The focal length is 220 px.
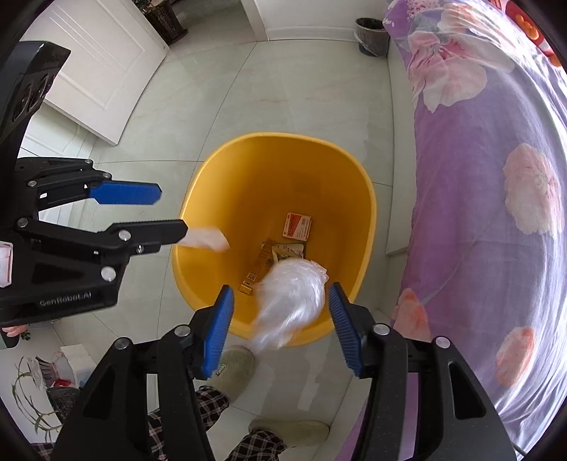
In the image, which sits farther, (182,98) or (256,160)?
(182,98)

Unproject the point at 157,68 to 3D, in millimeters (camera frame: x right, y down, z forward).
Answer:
(-870, -1142, 988)

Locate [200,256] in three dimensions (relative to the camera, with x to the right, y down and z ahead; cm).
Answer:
(-11.1, 3.0, 27.4)

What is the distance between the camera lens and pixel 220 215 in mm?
316

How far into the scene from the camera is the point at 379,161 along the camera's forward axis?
590 mm

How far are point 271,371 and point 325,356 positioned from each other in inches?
6.36

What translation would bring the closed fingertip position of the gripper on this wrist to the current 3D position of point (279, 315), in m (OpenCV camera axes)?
(-0.004, 0.017, 0.008)

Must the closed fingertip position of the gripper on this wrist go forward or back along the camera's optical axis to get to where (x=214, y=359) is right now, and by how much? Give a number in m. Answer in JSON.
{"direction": "back", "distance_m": 0.054}

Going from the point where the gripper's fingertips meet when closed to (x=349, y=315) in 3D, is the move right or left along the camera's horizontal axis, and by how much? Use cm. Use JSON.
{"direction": "right", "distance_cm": 2.8}

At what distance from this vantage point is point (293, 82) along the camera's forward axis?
709 mm

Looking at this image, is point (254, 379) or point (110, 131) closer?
point (254, 379)

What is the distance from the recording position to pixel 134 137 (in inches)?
33.49

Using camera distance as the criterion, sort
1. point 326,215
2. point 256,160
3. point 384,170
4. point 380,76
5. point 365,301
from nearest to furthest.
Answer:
point 256,160 < point 326,215 < point 365,301 < point 384,170 < point 380,76

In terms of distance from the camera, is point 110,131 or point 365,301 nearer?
point 365,301

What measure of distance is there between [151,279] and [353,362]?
79.3 cm

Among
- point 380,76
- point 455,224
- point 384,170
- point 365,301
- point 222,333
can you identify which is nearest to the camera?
point 222,333

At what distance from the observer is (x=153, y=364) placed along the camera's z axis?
6.1cm

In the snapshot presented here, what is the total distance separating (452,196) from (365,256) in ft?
0.320

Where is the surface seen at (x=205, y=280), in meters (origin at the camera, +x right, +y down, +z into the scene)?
(-0.100, 0.060, 0.263)

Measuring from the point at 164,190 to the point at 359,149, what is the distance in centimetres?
70.2

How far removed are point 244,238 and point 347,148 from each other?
0.435 meters

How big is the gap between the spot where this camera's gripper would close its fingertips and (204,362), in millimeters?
70

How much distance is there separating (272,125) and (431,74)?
589mm

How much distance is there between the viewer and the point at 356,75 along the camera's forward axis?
0.663 meters

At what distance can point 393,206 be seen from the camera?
0.541 meters

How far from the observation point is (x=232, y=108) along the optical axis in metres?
0.737

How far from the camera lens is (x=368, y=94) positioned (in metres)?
0.637
